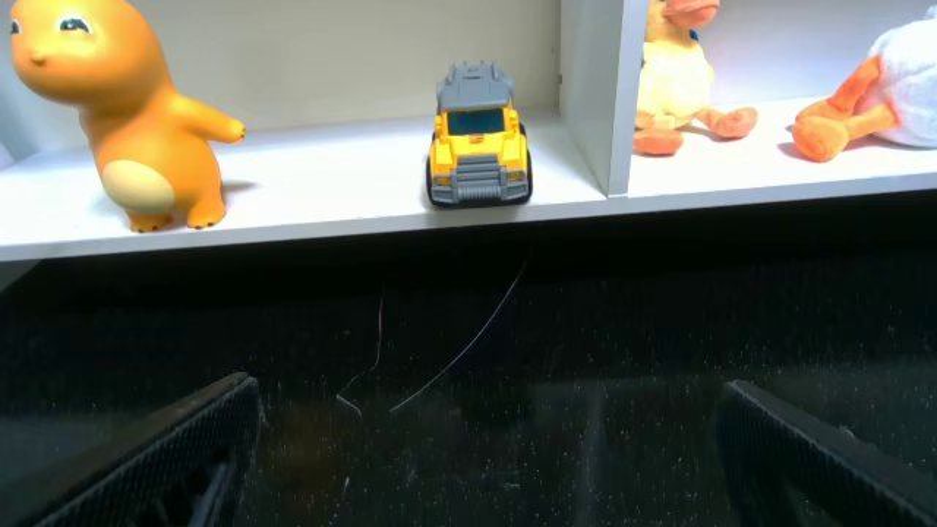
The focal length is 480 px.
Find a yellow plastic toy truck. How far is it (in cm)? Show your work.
Location: (479, 174)
Edge pixels: (434, 136), (524, 131)
Span in pixels = √((524 − 434)² + (136 − 131)²) = 90 px
Physical span ≈ 5.7 cm
Distance = focal length × physical span ÷ span in pixels = 480 × 5.7 ÷ 90 = 30.4 cm
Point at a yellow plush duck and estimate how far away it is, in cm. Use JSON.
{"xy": [678, 75], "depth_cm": 34.1}
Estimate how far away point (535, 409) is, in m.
0.287
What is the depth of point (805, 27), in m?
0.407
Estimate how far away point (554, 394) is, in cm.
29.5
